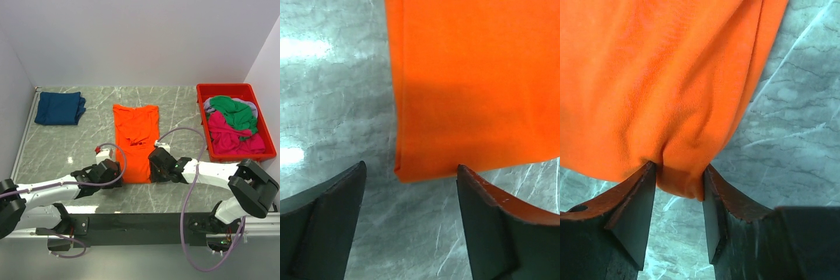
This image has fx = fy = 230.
Along the viewing direction, how far away is the orange t-shirt at [628, 76]? A rough figure will do. Answer: The distance between the lens and the orange t-shirt at [628, 76] is 13 cm.
From this vantage point, how far off is the spot at pixel [812, 136]? A rough figure will do. Answer: From the lens, the spot at pixel [812, 136] is about 13 cm away.
What's the distance to the spot at pixel [642, 22] from the camera position? A rough figure will do. Answer: The z-distance from the camera to the spot at pixel [642, 22] is 12 cm.
So how far away from us is the spot at pixel [627, 25] in this picture? A rough figure will do. Answer: The distance from the camera to the spot at pixel [627, 25] comes out to 12 cm.
how far away is the spot at pixel [633, 94] from the camera in this shot
A rough figure will do. Answer: Relative to the camera, the spot at pixel [633, 94] sits at a depth of 13 cm.
Q: distance between the spot at pixel [812, 136] and the orange t-shirt at [628, 76]? A rough figure will do. Answer: The distance of the spot at pixel [812, 136] from the orange t-shirt at [628, 76] is about 11 cm.
